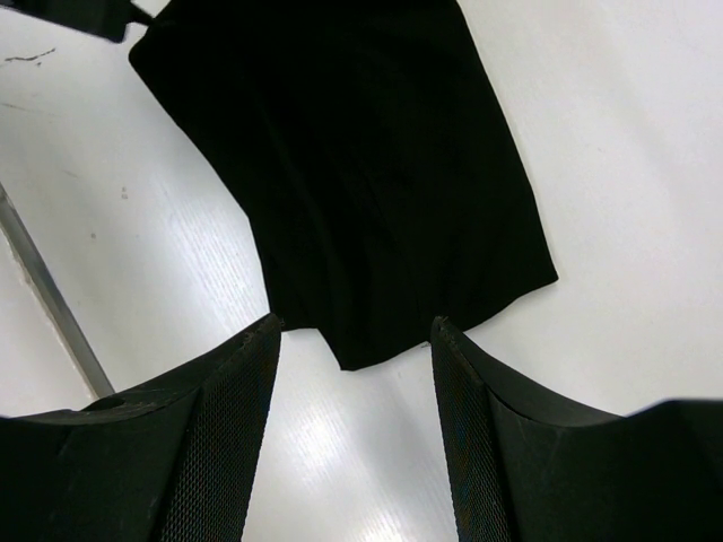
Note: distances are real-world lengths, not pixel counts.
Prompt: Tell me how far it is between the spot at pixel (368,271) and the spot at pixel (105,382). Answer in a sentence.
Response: The actual distance between the spot at pixel (368,271) and the spot at pixel (105,382) is close to 21.7 centimetres.

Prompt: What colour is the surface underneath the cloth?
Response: The surface is white.

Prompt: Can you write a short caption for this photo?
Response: Dark gripper fingers poised over a black cloth on a white surface.

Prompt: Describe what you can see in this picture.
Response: A piece of black fabric lies on a scuffed, shiny white surface, with my two dark gripper fingers reaching in from the bottom corners and a dark object poking in at the top left.

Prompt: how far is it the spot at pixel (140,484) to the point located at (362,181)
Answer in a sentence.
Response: Between the spot at pixel (140,484) and the point located at (362,181), the distance is 25.2 centimetres.

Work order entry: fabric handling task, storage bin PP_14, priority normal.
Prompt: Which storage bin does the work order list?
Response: The work order lists storage bin PP_14.

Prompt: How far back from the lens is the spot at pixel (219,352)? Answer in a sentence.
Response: Judging by eye, the spot at pixel (219,352) is 10.7 centimetres from the camera.

